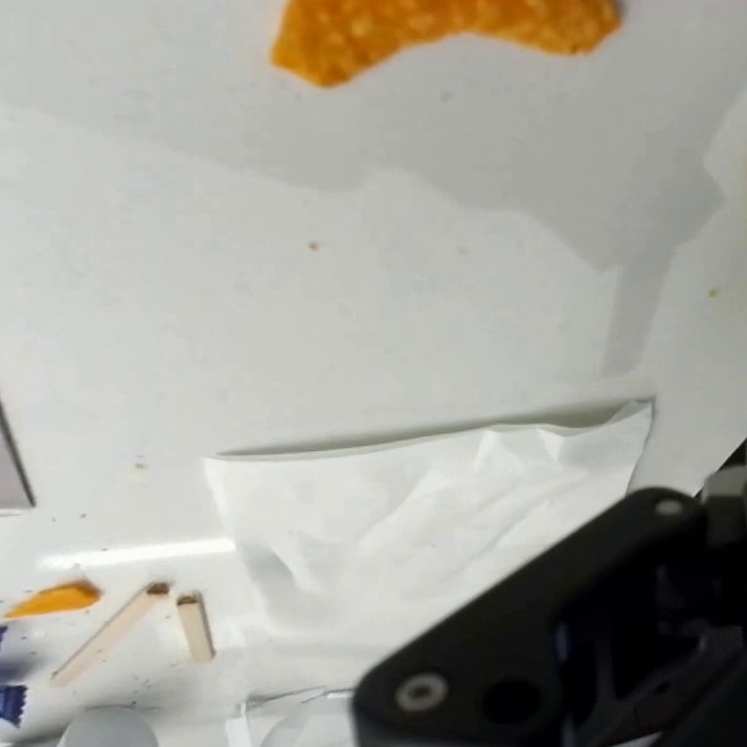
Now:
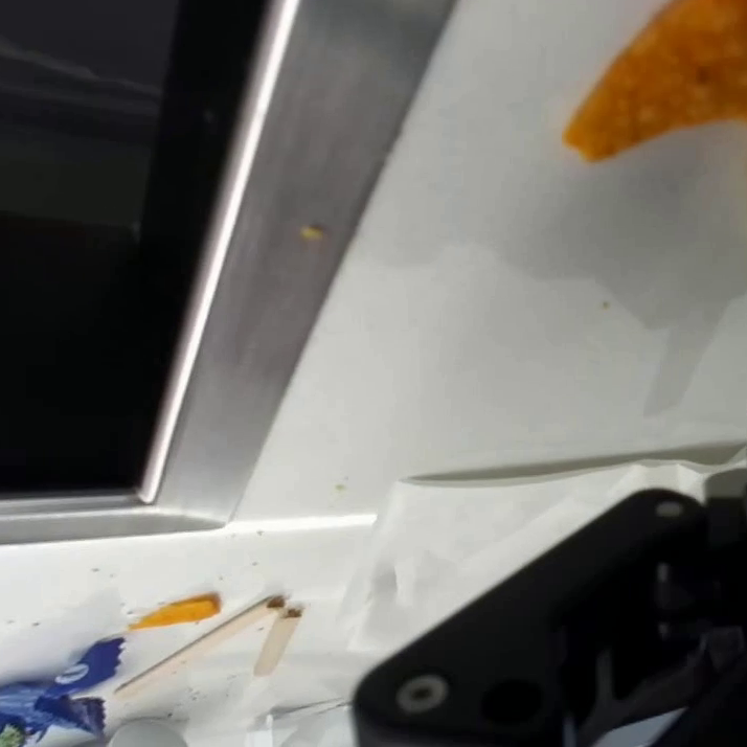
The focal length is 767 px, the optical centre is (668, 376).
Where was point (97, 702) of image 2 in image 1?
[19, 690]
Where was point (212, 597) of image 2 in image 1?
[81, 585]
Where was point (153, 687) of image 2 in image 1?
[88, 675]
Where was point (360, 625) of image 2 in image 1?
[264, 610]
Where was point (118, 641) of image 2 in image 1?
[2, 630]
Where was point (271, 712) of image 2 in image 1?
[247, 701]
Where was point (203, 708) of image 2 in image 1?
[165, 696]
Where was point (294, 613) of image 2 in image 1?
[189, 600]
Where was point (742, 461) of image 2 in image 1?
[618, 425]
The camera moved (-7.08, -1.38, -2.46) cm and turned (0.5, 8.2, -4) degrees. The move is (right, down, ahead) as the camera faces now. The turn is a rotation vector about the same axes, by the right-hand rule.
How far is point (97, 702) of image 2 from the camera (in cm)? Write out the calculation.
Match in image 1: (19, 690)
Lens distortion: small
With the camera's turn undone = (19, 690) rotated by (-0.5, -8.2, 4) degrees = (-226, 689)
Disparity in x = -226 - 97 = -323 px
Pixels from centre = -226 - 668 = -894 px
Depth = (focal length * move right - pixels from centre * move ahead) / disparity = (767 * (-7.08) - (-894) * (-2.46)) / (-323) = (-5430.36 - 2199.24) / (-323) = -7629.6 / (-323) = 23.6 cm
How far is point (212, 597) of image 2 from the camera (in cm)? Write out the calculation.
Match in image 1: (81, 585)
Lens distortion: small
With the camera's turn undone = (81, 585) rotated by (-0.5, -8.2, 4) degrees = (-134, 570)
Disparity in x = -134 - 212 = -346 px
Pixels from centre = -134 - 668 = -802 px
Depth = (focal length * move right - pixels from centre * move ahead) / disparity = (767 * (-7.08) - (-802) * (-2.46)) / (-346) = (-5430.36 - 1972.92) / (-346) = -7403.28 / (-346) = 21.4 cm
